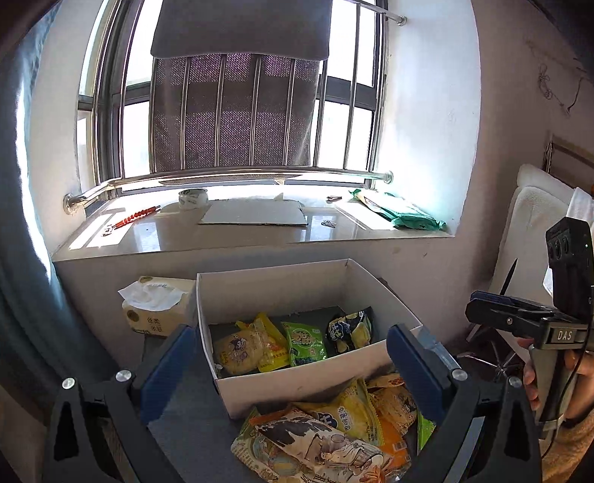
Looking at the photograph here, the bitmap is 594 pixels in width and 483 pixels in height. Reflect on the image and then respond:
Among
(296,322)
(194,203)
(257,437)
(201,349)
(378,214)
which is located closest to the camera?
(257,437)

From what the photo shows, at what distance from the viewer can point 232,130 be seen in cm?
74.8

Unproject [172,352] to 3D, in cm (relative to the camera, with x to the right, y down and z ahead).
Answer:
(-5.2, 4.6, 7.9)

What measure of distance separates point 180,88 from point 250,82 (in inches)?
9.90

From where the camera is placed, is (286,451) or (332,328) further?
(332,328)

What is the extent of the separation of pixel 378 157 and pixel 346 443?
3.658 ft

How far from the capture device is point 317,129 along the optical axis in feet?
2.70

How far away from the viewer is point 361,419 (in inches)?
8.47

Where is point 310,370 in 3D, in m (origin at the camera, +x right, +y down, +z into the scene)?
(0.015, 0.143, 0.229)

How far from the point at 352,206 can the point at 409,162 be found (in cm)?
35.1

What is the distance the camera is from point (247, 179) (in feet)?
2.80

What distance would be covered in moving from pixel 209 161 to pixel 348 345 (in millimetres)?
748

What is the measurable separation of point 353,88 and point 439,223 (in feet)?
2.00

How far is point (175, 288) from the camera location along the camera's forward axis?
0.36 metres

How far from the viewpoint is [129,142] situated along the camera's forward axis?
0.67m

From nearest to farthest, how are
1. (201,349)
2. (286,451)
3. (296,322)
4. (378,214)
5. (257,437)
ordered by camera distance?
(286,451), (257,437), (201,349), (296,322), (378,214)

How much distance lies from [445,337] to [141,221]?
149.4 cm

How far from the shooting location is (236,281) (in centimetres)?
38.2

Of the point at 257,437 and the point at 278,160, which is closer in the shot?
the point at 257,437

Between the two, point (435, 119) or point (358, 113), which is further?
point (358, 113)

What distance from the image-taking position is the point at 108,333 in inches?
17.21

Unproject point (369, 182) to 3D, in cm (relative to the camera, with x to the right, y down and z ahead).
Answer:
(36.3, -30.0, 111.1)

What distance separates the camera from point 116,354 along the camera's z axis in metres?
0.47
